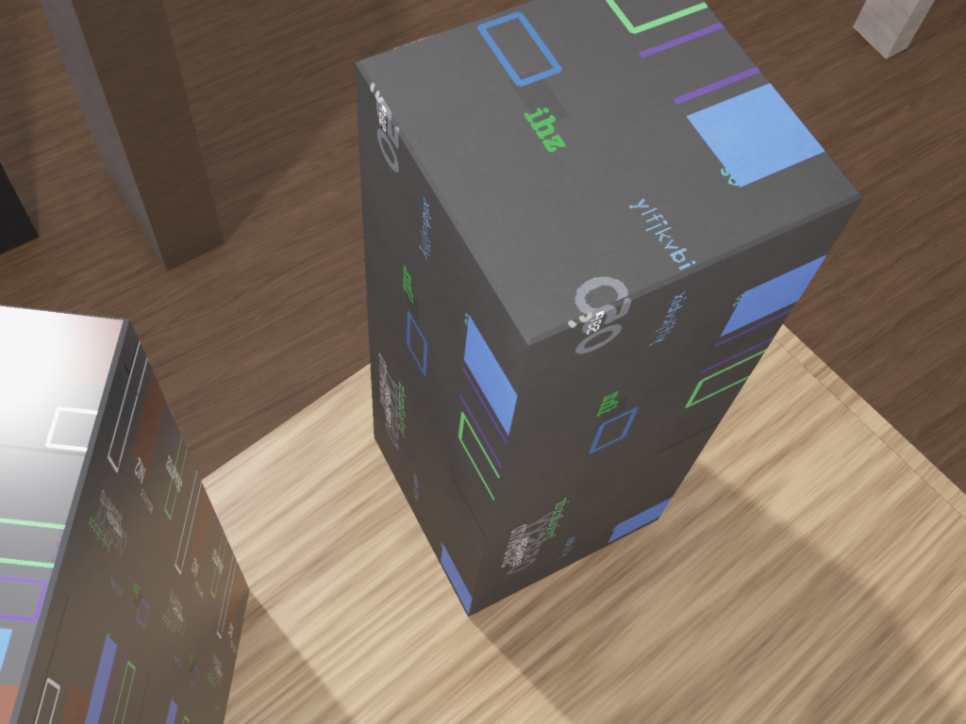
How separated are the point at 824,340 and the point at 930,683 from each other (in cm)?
162.5

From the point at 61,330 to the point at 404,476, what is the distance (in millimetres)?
175

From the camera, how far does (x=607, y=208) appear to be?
0.201 metres

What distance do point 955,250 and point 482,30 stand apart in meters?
2.004

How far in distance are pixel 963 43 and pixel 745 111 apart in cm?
233.8

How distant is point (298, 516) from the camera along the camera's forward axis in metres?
0.364

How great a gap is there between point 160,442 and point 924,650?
0.860 ft

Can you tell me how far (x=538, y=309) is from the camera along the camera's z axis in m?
0.190

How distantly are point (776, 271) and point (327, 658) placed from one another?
7.86 inches

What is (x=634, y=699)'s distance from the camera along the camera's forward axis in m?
0.344

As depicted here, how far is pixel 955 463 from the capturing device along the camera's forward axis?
1.814m

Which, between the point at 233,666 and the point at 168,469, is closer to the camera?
the point at 168,469

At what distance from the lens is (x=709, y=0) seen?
2.269m

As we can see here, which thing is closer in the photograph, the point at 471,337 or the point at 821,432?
the point at 471,337

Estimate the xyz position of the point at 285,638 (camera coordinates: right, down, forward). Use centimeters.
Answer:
(-6.3, 8.8, 34.5)

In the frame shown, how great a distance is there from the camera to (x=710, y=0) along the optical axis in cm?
226.9

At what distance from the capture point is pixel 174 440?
23.5cm

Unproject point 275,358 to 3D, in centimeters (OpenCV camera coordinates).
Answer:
(-34.6, -0.6, 181.7)

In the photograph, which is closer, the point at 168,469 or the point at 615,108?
the point at 615,108

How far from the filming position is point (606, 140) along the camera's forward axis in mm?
208

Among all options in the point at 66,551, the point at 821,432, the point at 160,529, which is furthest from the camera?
the point at 821,432

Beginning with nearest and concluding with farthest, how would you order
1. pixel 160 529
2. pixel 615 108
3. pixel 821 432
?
pixel 615 108 < pixel 160 529 < pixel 821 432

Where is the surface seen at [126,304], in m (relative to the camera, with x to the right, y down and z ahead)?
(-0.604, -0.097, 1.845)
